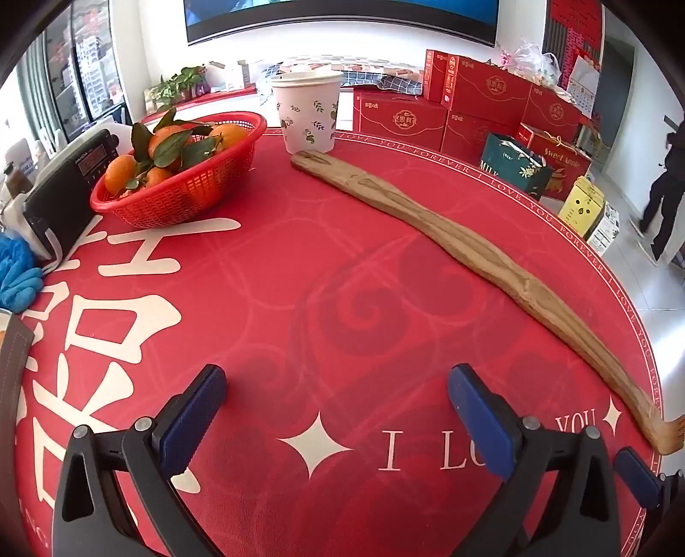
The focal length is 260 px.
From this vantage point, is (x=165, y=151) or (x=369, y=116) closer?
(x=165, y=151)

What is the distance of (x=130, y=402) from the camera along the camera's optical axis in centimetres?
10.1

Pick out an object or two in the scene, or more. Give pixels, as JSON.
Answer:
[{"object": "black radio", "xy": [64, 180]}]

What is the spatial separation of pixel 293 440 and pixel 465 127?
134.0 centimetres

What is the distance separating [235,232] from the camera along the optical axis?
0.566 feet

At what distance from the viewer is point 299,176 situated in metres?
0.215

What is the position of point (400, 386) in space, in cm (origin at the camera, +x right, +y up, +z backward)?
(3.0, -4.3, -11.2)

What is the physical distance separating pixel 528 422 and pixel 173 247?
0.224 m

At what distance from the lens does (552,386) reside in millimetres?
104

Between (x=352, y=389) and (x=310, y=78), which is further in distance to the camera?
(x=310, y=78)

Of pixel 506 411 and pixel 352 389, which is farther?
pixel 352 389

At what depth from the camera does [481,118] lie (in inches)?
34.85

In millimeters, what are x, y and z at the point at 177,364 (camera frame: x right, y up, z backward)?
(-83, -38, -116)

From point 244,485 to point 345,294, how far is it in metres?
0.108

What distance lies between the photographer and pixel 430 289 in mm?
143

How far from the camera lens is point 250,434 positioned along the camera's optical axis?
0.323 feet

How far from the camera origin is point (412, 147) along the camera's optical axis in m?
0.260

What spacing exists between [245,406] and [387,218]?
0.149 m
